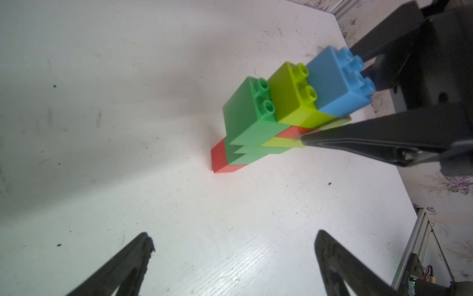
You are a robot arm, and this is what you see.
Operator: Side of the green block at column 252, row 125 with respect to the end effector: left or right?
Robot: Right, I think.
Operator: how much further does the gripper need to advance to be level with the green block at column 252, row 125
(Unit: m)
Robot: 0.034 meters ahead.
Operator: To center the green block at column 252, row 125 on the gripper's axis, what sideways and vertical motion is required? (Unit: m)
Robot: In the tool frame, pointing the fingers straight at the green block at column 252, row 125 calls for a shift of 0.011 meters right and 0.052 meters up.
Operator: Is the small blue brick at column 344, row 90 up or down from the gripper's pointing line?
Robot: In the gripper's own frame, the vertical direction toward the small blue brick at column 344, row 90 is up.
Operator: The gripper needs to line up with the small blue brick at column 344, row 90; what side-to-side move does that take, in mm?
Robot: Roughly 59 millimeters right for the small blue brick at column 344, row 90.
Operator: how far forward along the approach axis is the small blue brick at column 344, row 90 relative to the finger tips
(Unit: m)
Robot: It's 0.030 meters.
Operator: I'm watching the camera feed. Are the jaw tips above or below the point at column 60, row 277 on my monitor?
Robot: The jaw tips appear above the point at column 60, row 277 in the photo.
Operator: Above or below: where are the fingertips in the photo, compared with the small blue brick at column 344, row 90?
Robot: In the photo, the fingertips are below the small blue brick at column 344, row 90.
